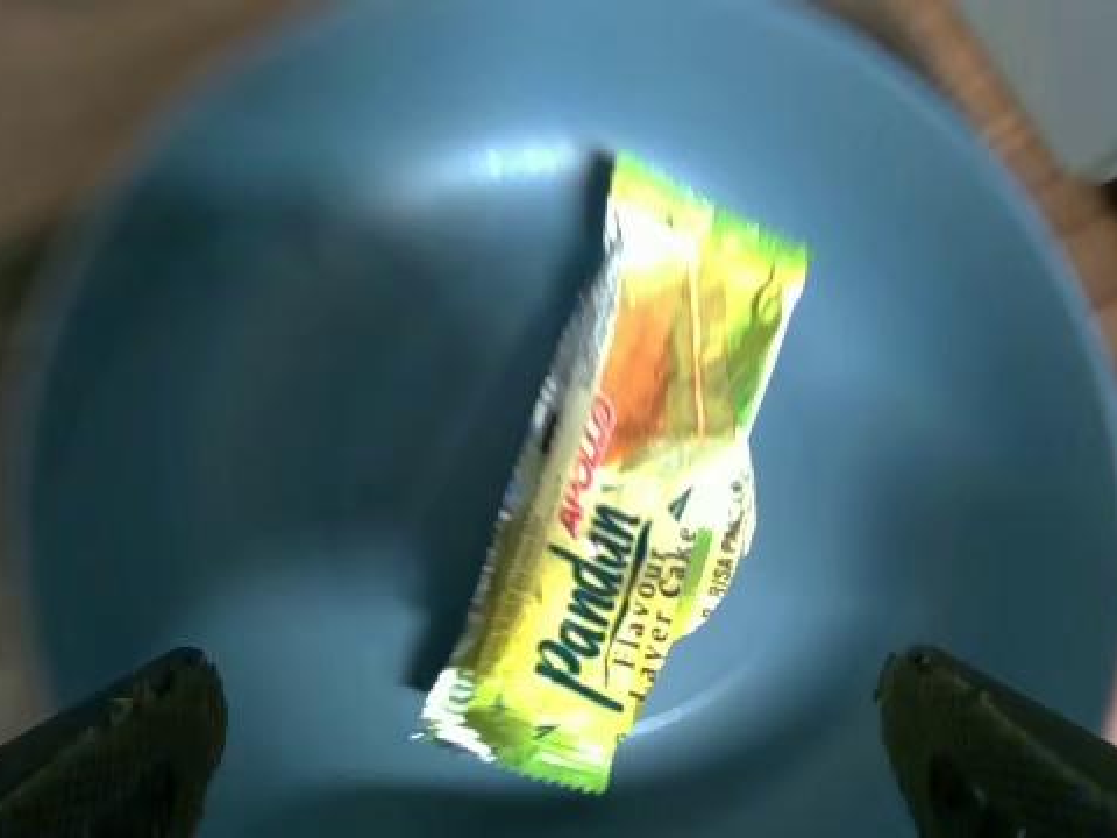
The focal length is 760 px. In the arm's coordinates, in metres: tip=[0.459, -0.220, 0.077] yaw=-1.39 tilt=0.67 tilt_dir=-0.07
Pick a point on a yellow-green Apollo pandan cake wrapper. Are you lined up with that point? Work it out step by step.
Yellow-green Apollo pandan cake wrapper: pixel (622, 536)
Spot straight below the gripper: (485, 641)
Error right in the image ≈ 0.028 m
Error up in the image ≈ 0.021 m
Image right, in the arm's axes = (cos(yaw), sin(yaw)) = (cos(-1.39), sin(-1.39)) = (0.180, -0.984)
Image up, in the arm's axes = (-sin(yaw), cos(yaw)) = (0.984, 0.180)
Move = error right · image right + error up · image up = 0.028 · (0.180, -0.984) + 0.021 · (0.984, 0.180) = (0.026, -0.024) m
Target = tip + move = (0.459, -0.220) + (0.026, -0.024) = (0.485, -0.244) m
Length of the move = √(0.026² + (-0.024)²) = 0.035 m
Lined up (within 0.02 m)? 0.035 ≥ 0.02, so no
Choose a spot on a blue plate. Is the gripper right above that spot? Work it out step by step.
Blue plate: pixel (306, 303)
Spot straight below the gripper: (485, 641)
Error right in the image ≈ -0.040 m
Error up in the image ≈ 0.070 m
Image right, in the arm's axes = (cos(yaw), sin(yaw)) = (cos(-1.39), sin(-1.39)) = (0.180, -0.984)
Image up, in the arm's axes = (-sin(yaw), cos(yaw)) = (0.984, 0.180)
Move = error right · image right + error up · image up = -0.040 · (0.180, -0.984) + 0.070 · (0.984, 0.180) = (0.062, 0.052) m
Target = tip + move = (0.459, -0.220) + (0.062, 0.052) = (0.521, -0.168) m
Length of the move = √(0.062² + 0.052²) = 0.081 m
Lined up (within 0.02 m)? 0.081 ≥ 0.02, so no
